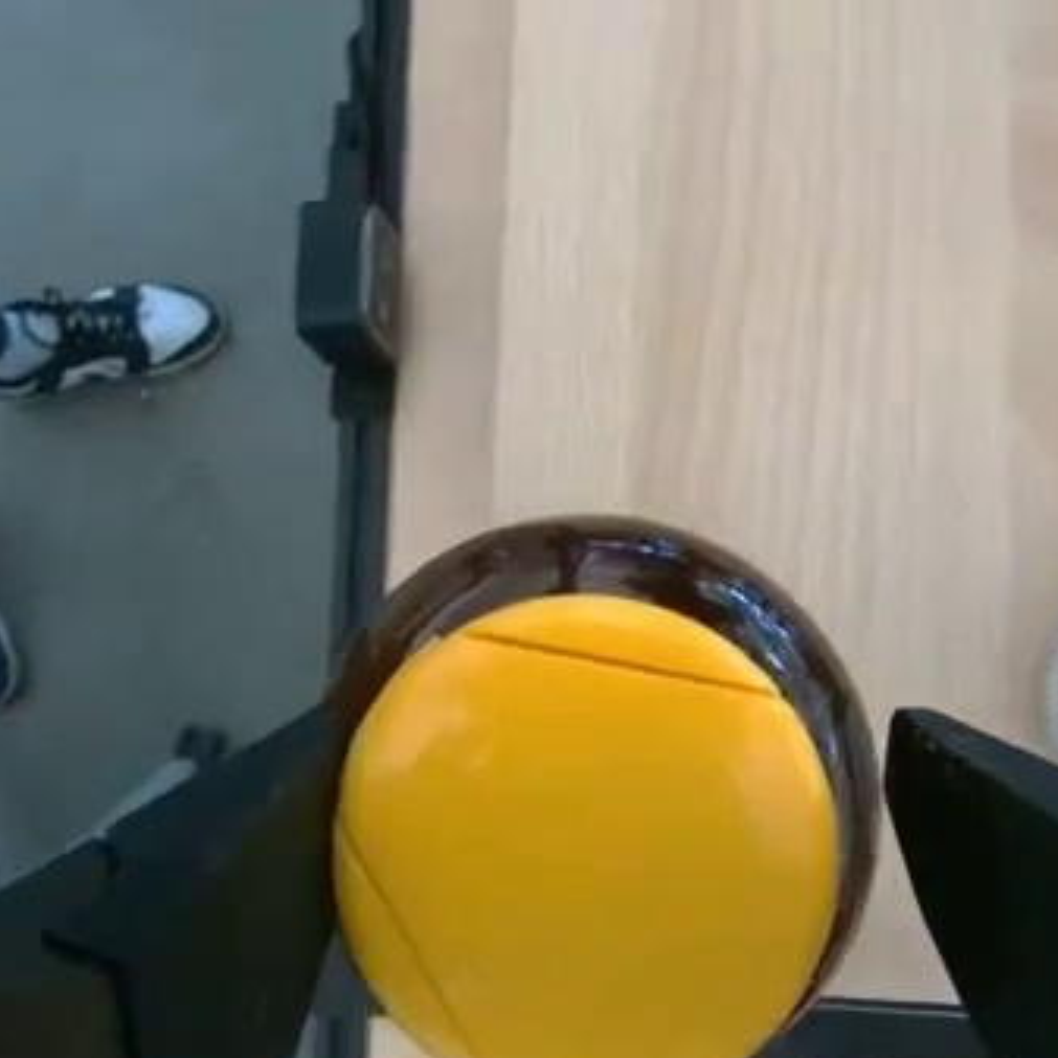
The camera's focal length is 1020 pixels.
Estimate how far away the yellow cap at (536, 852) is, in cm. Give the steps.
True span ≈ 4.3 cm
Edges: (337, 852), (836, 852)
Span in the image = 836 − 337 = 499 px
Distance = focal length × true span / span in the image = 1020 × 4.3 / 499 = 8.8 cm
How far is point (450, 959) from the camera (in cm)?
8.7
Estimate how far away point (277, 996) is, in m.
0.084
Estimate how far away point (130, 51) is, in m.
1.239
